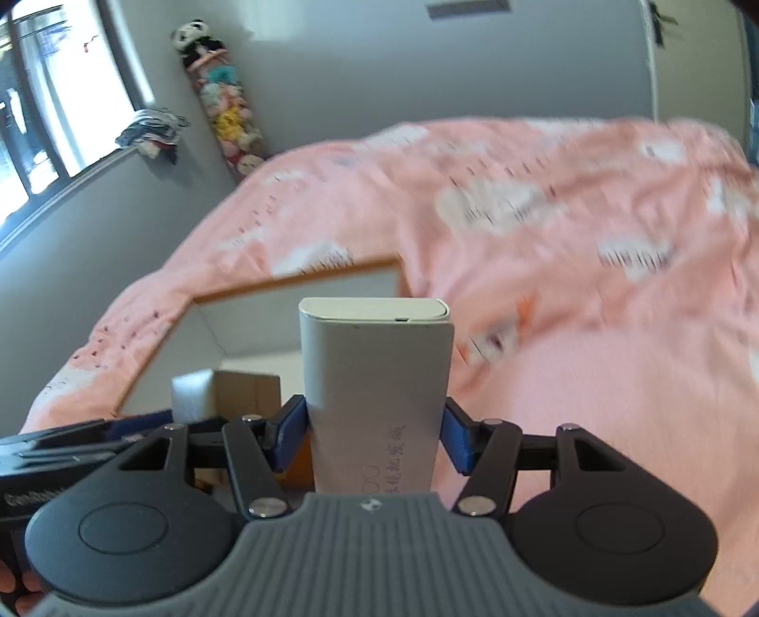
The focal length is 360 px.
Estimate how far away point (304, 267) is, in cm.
55.2
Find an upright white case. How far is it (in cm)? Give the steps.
Position in the image: (377, 379)
Endpoints: (304, 395), (445, 395)
Span in the image = 445 − 304 = 141 px
Actual span ≈ 4.8 cm
Depth = focal length × actual span / span in the image = 360 × 4.8 / 141 = 12.3 cm
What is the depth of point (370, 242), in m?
0.520
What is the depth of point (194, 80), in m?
1.599
